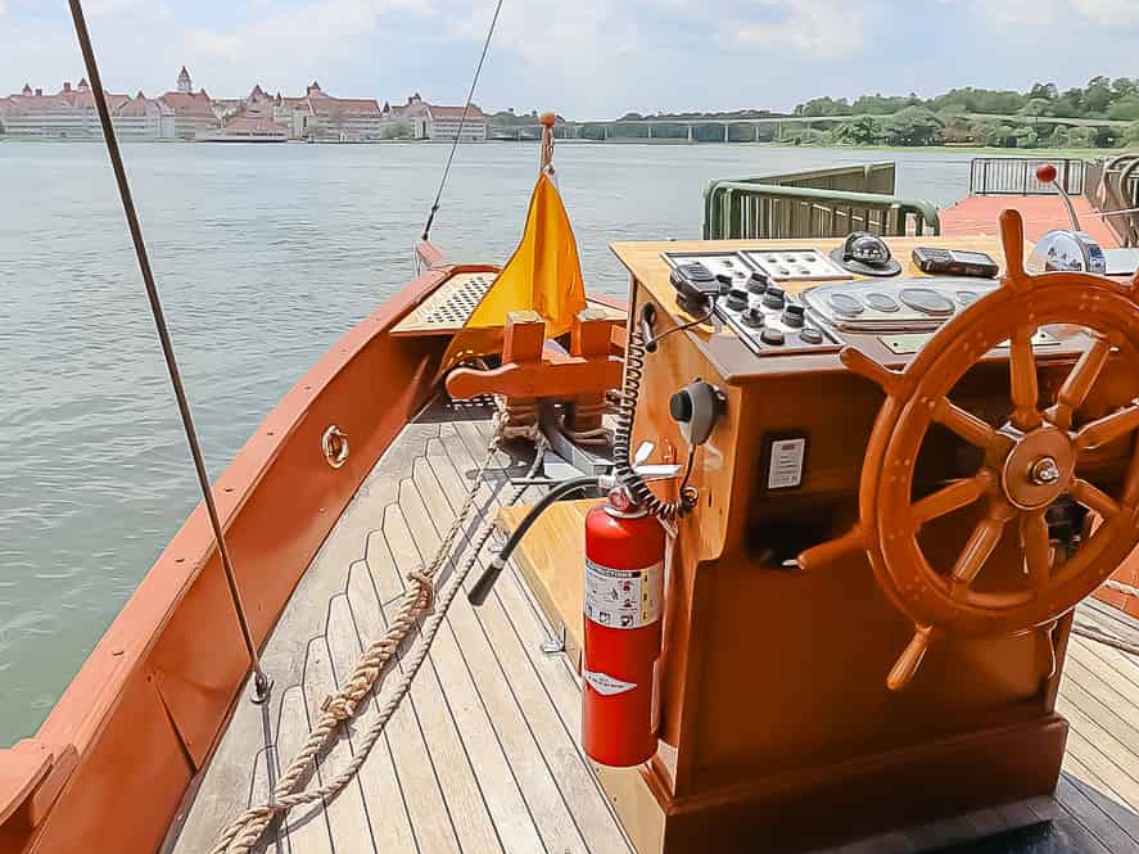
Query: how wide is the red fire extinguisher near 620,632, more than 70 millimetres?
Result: Yes.
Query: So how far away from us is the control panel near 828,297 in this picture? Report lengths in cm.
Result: ~198.0 centimetres.
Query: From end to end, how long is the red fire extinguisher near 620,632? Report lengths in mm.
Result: ~463 millimetres.
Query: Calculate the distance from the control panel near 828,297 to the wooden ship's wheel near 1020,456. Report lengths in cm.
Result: ~40.0 centimetres.
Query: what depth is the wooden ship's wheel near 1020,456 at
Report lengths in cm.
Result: ~179.7 centimetres.
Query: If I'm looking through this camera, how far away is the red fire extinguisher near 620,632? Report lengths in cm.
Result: ~200.6 centimetres.
